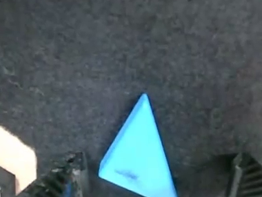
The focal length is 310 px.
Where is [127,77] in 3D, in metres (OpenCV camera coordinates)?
(-0.001, -0.007, 0.106)

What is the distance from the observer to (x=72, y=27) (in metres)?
0.099

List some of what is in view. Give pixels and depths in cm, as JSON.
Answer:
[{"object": "light blue triangle", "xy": [142, 158], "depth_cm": 11.3}]

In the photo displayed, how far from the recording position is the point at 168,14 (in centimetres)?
9.7

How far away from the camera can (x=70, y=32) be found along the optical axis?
0.327 feet

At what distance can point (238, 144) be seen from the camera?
115 mm

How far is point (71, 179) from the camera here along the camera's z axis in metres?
0.109

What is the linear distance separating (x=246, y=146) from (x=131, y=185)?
4.5cm

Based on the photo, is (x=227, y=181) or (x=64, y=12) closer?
(x=64, y=12)

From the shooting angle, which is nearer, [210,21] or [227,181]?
[210,21]

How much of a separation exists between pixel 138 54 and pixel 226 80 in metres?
0.031

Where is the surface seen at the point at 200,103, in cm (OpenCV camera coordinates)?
(2.4, 0.2, 10.9)

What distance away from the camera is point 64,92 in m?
0.109

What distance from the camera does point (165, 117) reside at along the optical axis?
0.366 feet

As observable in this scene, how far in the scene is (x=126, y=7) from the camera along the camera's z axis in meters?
0.096

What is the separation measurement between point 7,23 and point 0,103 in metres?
0.029

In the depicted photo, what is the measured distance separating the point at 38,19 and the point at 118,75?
0.099 ft
